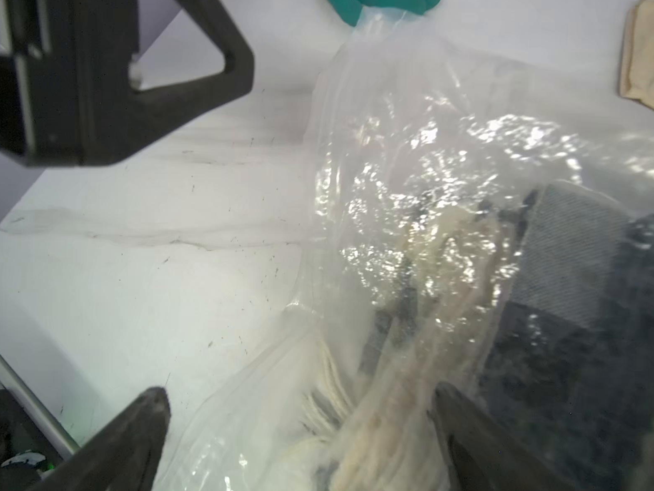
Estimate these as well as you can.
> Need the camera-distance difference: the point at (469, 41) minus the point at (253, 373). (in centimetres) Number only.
11.0
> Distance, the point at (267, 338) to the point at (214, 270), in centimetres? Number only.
8.6
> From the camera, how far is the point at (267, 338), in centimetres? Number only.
26.1
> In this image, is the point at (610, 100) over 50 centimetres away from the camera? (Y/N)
N
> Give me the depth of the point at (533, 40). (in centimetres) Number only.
35.8
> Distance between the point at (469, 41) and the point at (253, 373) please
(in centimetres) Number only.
43.2
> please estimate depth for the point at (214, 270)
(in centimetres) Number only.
28.1
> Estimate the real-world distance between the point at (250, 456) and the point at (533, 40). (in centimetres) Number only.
51.4
